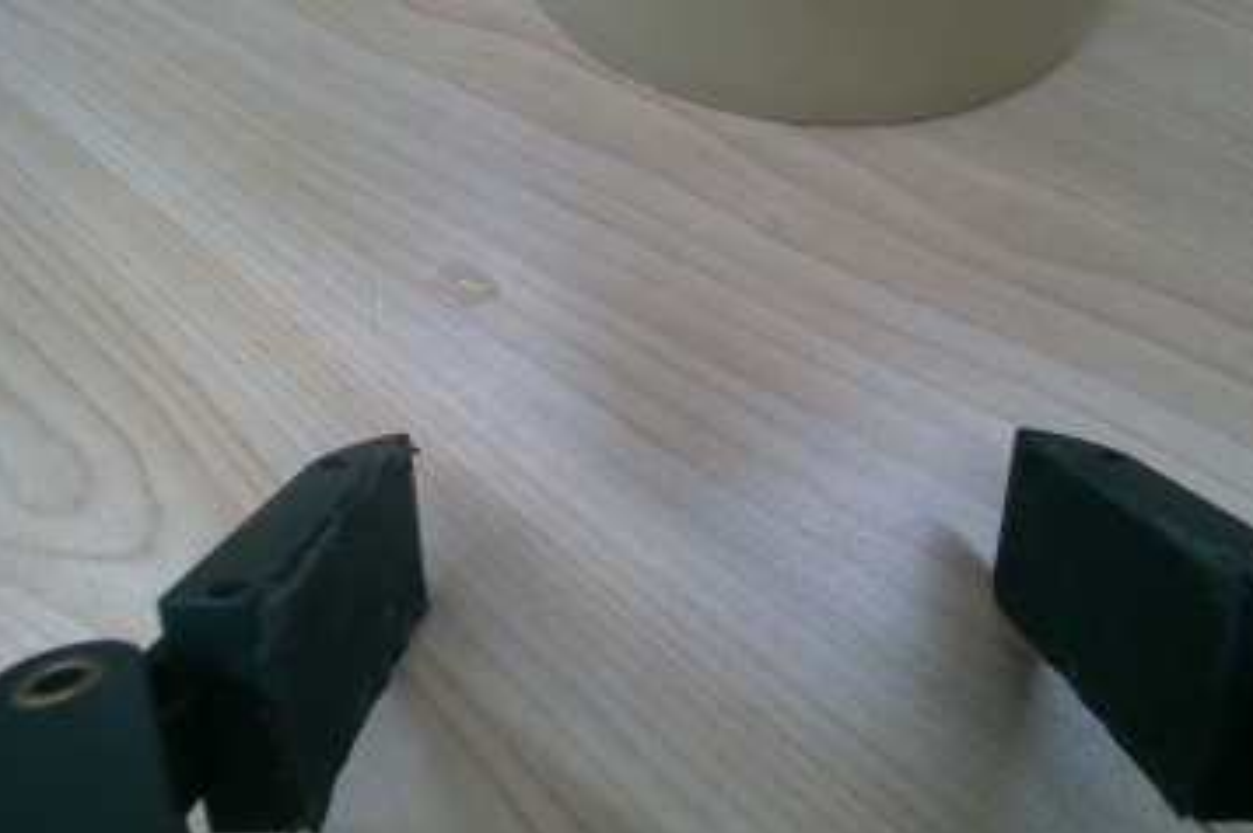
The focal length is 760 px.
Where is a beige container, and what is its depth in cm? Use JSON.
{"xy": [778, 61], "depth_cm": 13.6}
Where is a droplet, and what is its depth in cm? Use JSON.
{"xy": [463, 285], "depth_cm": 12.7}
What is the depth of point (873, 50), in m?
0.133
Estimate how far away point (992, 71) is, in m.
0.142
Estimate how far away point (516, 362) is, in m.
0.120
